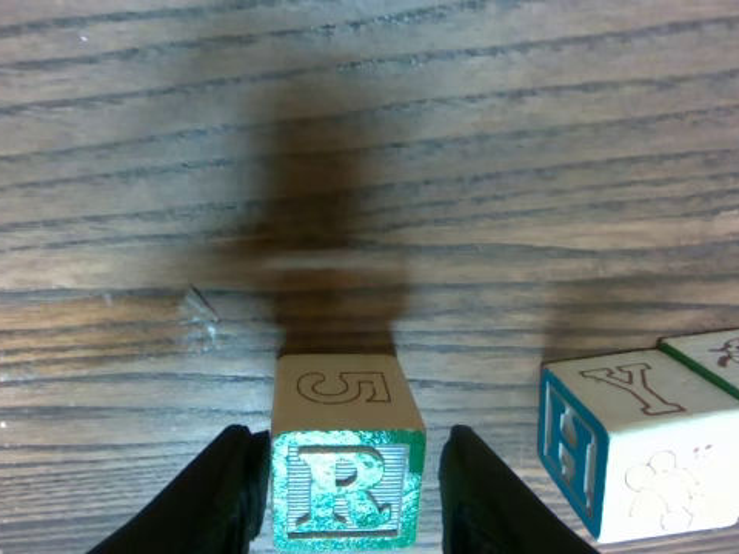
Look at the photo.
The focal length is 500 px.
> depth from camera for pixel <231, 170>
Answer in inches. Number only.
4.1
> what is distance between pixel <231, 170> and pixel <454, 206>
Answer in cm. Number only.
5.0
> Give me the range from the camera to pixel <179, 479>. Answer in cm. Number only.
7.2
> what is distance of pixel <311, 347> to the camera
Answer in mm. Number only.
120
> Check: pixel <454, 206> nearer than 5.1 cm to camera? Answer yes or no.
no
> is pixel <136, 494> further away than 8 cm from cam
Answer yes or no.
yes
